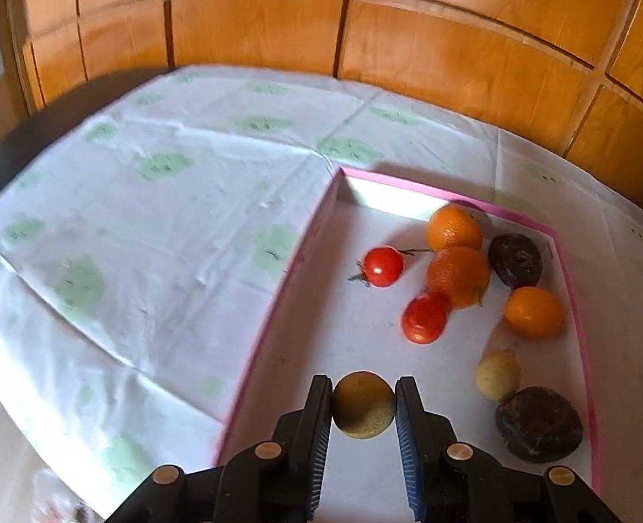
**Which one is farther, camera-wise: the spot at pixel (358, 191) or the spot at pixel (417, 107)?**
That would be the spot at pixel (417, 107).

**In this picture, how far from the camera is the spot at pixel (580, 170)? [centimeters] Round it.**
40 cm, roughly.

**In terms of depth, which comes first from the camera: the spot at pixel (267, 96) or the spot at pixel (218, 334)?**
It looks like the spot at pixel (218, 334) is nearer.

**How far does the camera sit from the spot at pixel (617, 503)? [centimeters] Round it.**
About 11 cm from the camera.

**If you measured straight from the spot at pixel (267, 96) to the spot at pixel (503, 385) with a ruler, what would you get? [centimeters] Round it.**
The distance is about 42 cm.

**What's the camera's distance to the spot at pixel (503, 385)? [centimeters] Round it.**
Around 15 cm.

